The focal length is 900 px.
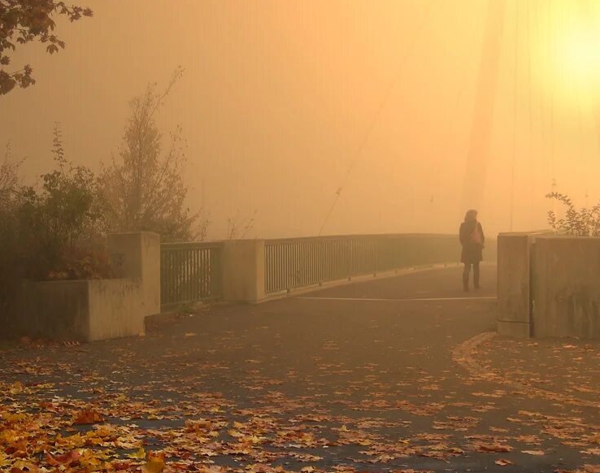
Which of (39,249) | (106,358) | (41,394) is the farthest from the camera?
(39,249)

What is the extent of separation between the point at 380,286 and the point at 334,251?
1.73 metres

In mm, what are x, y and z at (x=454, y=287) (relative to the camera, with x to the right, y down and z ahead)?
(4427, 1463, 26039)

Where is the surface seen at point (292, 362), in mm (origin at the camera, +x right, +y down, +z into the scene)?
(-108, 1764, 12556)

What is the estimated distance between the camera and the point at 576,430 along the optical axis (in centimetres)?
824

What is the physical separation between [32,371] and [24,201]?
5734mm

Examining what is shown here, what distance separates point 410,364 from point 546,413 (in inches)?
135

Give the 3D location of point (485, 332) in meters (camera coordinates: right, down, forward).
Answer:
(3.18, 1.65, 15.49)

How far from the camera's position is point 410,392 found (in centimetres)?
1023

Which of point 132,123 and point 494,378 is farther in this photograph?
point 132,123

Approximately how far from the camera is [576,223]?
17434 millimetres

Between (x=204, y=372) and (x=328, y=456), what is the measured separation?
15.7 ft

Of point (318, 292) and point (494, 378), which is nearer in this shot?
point (494, 378)

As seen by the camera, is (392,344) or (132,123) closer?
(392,344)

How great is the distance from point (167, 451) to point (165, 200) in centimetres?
1921

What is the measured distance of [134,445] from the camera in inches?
293

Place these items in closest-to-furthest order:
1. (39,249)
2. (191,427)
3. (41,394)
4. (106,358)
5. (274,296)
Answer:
(191,427) → (41,394) → (106,358) → (39,249) → (274,296)

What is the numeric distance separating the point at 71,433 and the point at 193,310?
11.3m

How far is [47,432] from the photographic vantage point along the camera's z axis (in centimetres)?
791

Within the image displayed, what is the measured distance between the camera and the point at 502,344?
14.0m

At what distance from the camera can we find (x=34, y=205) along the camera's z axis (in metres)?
15.7

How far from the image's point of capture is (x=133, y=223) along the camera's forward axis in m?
25.3

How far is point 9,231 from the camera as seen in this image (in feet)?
50.3
